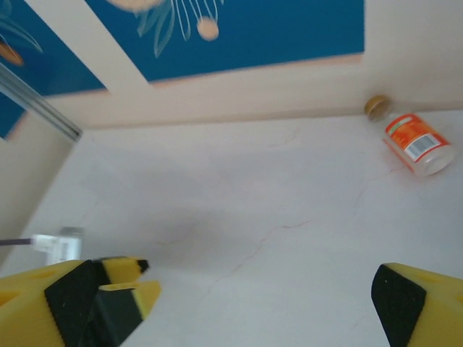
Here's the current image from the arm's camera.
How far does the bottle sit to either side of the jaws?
25.6 centimetres to the right
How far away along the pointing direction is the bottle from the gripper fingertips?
29.9 centimetres
